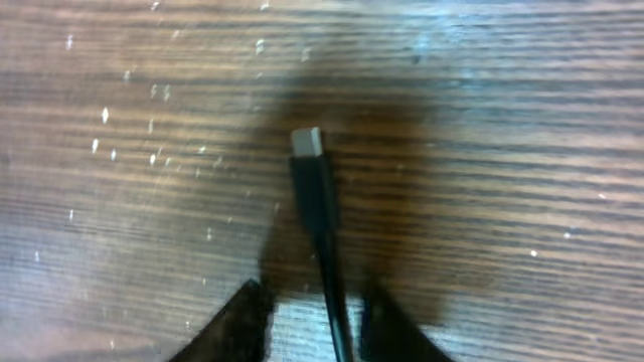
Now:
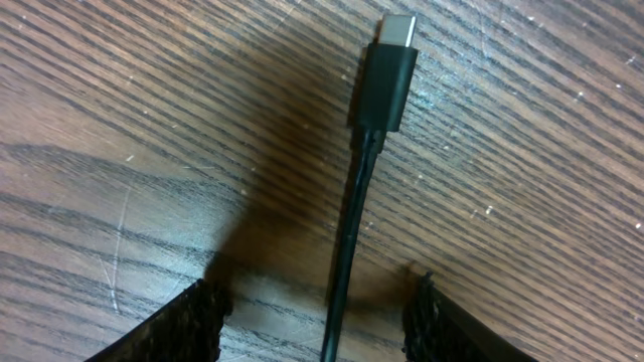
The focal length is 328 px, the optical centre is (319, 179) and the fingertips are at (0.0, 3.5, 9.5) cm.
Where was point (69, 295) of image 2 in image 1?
out of view
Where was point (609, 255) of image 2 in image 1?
[521, 290]
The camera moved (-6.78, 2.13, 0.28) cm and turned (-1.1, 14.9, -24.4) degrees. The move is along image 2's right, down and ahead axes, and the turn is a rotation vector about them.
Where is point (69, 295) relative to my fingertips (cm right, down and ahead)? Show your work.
Same point in image 1: out of view, so can't triangulate
Estimated depth ≈ 10.0 cm
Right of the camera = (x − centre x) × depth ÷ focal length = (69 − 319) × 10.0 ÷ 328 = -7.6 cm
Down from the camera = (y − centre y) × depth ÷ focal length = (295 − 179) × 10.0 ÷ 328 = 3.5 cm
From the fingertips = (right, down, depth) − fingertips = (-7.6, 3.5, 10.0) − (0.0, 3.5, 9.5) = (-7.6, 0.0, 0.5) cm
Between the fingers? no
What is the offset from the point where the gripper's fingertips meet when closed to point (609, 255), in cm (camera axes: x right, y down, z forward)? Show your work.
Same point in image 1: (521, 290)
Lens distortion: small
With the camera's turn undone = (521, 290) rotated by (1.1, -14.9, 24.4) degrees = (365, 322)
Disparity in x = 365 − 609 = -244 px
Pixels from centre = 365 − 319 = 46 px
Depth = (focal length × move right − pixels from centre × move ahead) ÷ disparity = (328 × (-6.78) − 46 × 0.28) ÷ (-244) = (-2223.84 − 12.88) ÷ (-244) = -2236.72 ÷ (-244) = 9.2 cm
Right of the camera = (x − centre x) × depth ÷ focal length = (609 − 319) × 9.2 ÷ 328 = 8.1 cm
Down from the camera = (y − centre y) × depth ÷ focal length = (255 − 179) × 9.2 ÷ 328 = 2.1 cm
From the fingertips = (right, down, depth) − fingertips = (8.1, 2.1, 9.2) − (0.0, 3.5, 9.5) = (8.1, -1.4, -0.3) cm
Between the fingers? no
